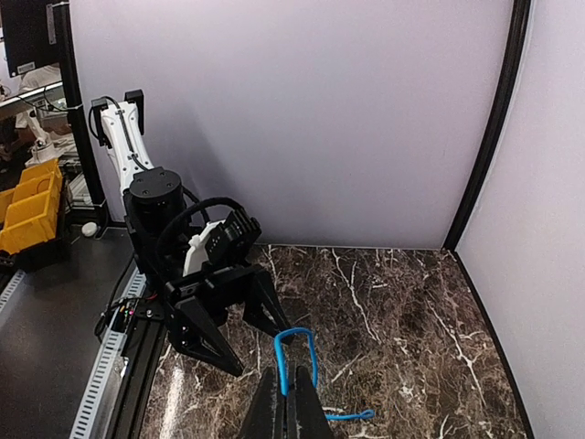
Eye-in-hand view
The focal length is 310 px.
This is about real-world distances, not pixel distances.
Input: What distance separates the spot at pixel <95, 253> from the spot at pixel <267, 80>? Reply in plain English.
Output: Going straight from the spot at pixel <95, 253> to the spot at pixel <267, 80> covers 60.6 cm.
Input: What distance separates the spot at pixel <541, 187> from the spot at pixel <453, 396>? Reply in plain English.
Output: Going straight from the spot at pixel <541, 187> to the spot at pixel <453, 396> covers 44.6 cm.
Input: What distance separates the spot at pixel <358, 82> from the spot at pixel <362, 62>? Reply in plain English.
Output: Going straight from the spot at pixel <358, 82> to the spot at pixel <362, 62> covers 4.5 cm.
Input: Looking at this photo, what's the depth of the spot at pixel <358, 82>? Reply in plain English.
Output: The camera is separated from the spot at pixel <358, 82> by 60.1 cm.
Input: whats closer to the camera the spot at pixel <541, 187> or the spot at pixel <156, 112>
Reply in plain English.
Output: Looking at the spot at pixel <541, 187> and the spot at pixel <156, 112>, the camera sits closer to the spot at pixel <541, 187>.
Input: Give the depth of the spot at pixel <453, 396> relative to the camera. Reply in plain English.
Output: The spot at pixel <453, 396> is at a depth of 46.6 cm.
